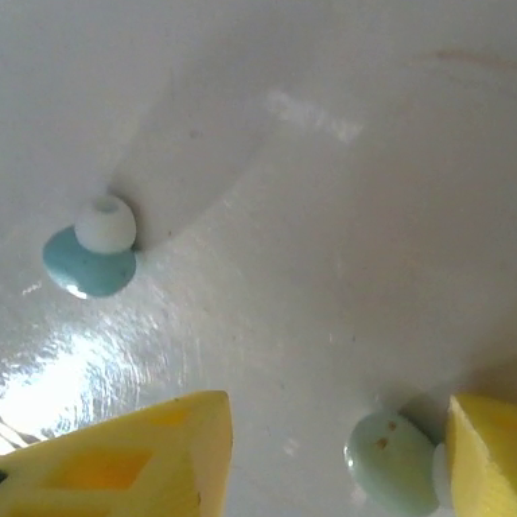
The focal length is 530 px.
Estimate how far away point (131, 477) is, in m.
0.07
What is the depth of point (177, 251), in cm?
11.3
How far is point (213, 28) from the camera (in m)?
0.08
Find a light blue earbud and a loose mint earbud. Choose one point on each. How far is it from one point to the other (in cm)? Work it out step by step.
Light blue earbud: at (92, 257), depth ≈ 11.2 cm
Loose mint earbud: at (395, 465), depth ≈ 9.6 cm
Gap across the image ≈ 7.2 cm
Depth gap = 11.2 - 9.6 = 1.6 cm
Distance = sqrt(gap across the image^2 + depth gap^2) = sqrt(7.2^2 + 1.6^2) = 7.4 cm
